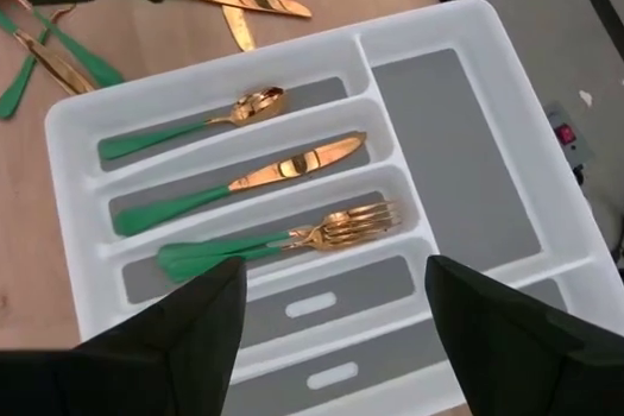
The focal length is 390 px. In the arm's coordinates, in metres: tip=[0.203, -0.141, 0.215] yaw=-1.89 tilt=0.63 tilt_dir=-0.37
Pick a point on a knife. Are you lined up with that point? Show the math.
Knife: at (245, 182)
Where the gripper would land if lowered straight down: (303, 298)
Gap right in the picture ≈ -0.051 m
Gap up in the picture ≈ 0.099 m
Picture right, in the arm's axes = (cos(yaw), sin(yaw)) = (cos(-1.89), sin(-1.89)) = (-0.314, -0.949)
Picture up, in the arm's axes = (-sin(yaw), cos(yaw)) = (0.949, -0.314)
Move = gap right × picture right + gap up × picture up = -0.051 × (-0.314, -0.949) + 0.099 × (0.949, -0.314) = (0.110, 0.017) m
Target = tip + move = (0.203, -0.141) + (0.110, 0.017) = (0.313, -0.124) m
Distance to move = √(0.110² + 0.017²) = 0.111 m
Lined up (within 0.02 m)? 0.111 ≥ 0.02, so no
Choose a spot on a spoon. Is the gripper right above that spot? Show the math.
Spoon: at (136, 144)
Where the gripper would land if lowered straight down: (303, 298)
Gap right in the picture ≈ -0.149 m
Gap up in the picture ≈ 0.133 m
Picture right, in the arm's axes = (cos(yaw), sin(yaw)) = (cos(-1.89), sin(-1.89)) = (-0.314, -0.949)
Picture up, in the arm's axes = (-sin(yaw), cos(yaw)) = (0.949, -0.314)
Move = gap right × picture right + gap up × picture up = -0.149 × (-0.314, -0.949) + 0.133 × (0.949, -0.314) = (0.173, 0.100) m
Target = tip + move = (0.203, -0.141) + (0.173, 0.100) = (0.376, -0.041) m
Distance to move = √(0.173² + 0.100²) = 0.200 m
Lined up (within 0.02 m)? 0.200 ≥ 0.02, so no
